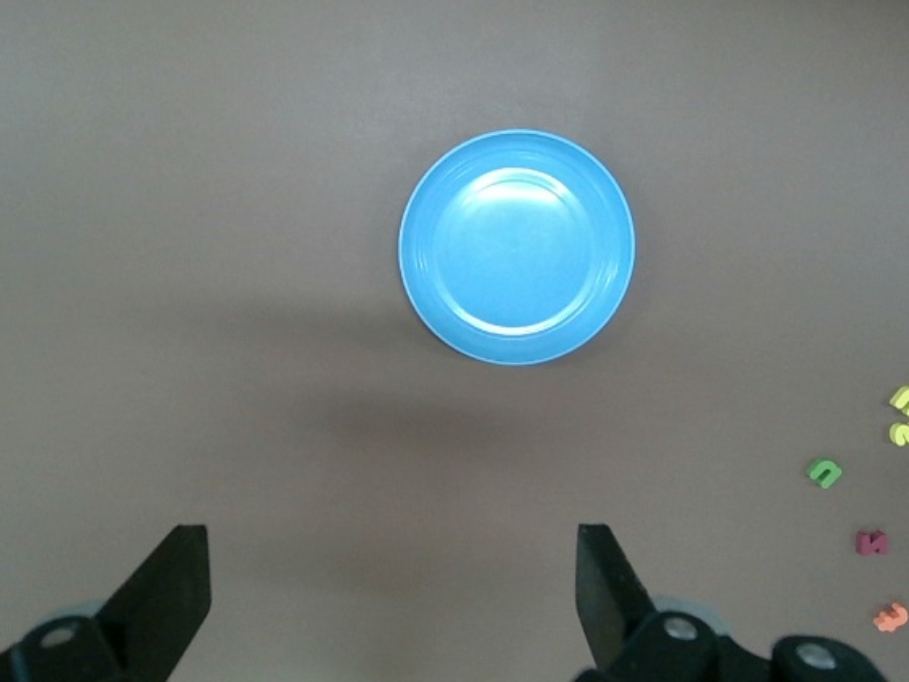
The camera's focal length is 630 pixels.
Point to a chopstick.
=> I don't see the chopstick anywhere in the frame.
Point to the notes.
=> I can't see the notes here.
